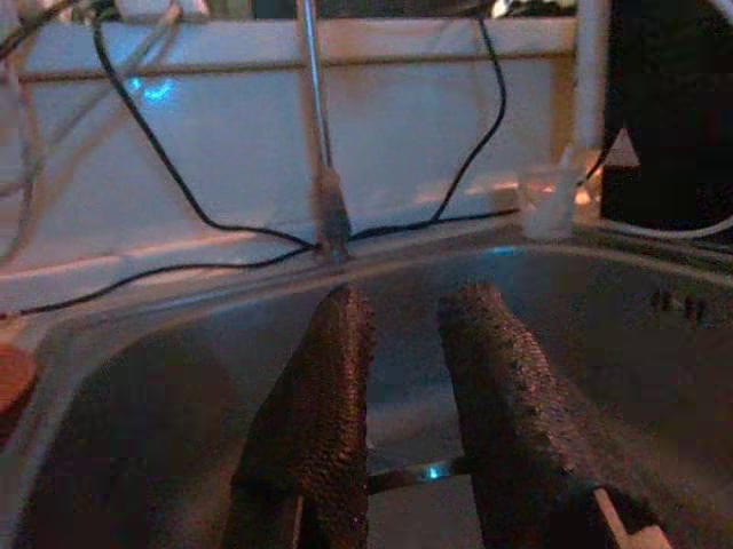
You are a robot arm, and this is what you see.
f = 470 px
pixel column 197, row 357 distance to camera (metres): 0.389
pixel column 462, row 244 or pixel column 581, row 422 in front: pixel column 581, row 422
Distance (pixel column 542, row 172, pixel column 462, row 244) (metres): 0.116
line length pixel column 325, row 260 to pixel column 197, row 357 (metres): 0.156
